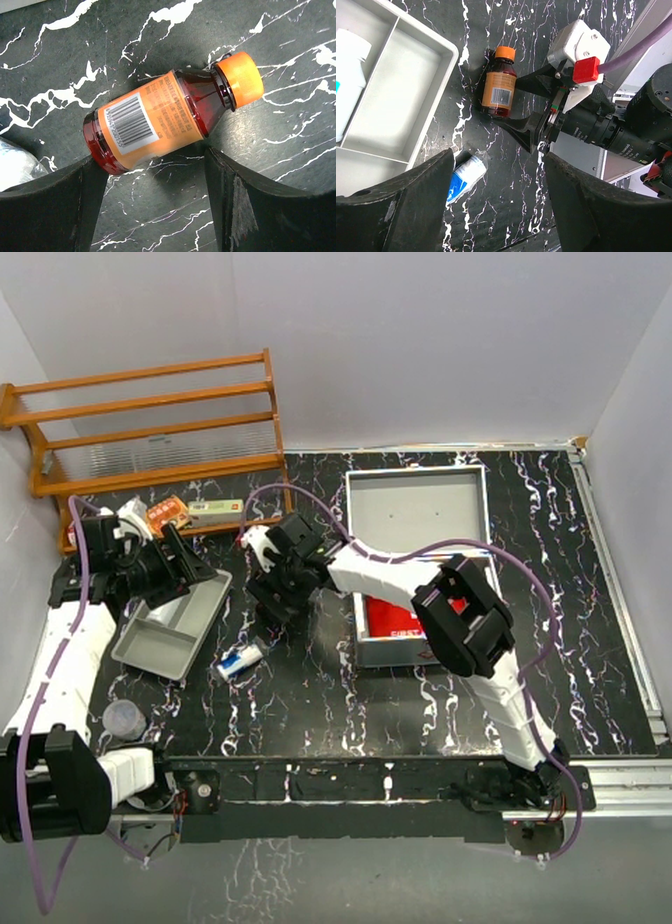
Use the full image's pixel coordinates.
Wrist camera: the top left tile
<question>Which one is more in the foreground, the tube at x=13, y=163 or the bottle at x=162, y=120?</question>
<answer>The bottle, it seems.</answer>
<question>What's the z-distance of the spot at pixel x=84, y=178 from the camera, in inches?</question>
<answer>3.9in from the camera.</answer>
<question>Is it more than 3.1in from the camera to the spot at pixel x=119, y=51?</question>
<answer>yep</answer>
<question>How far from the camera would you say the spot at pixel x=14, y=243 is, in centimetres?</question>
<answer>Around 5.7cm.</answer>
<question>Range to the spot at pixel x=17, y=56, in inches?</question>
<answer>I'd estimate 5.8in.</answer>
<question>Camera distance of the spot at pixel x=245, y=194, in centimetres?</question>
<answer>7.6cm or so.</answer>
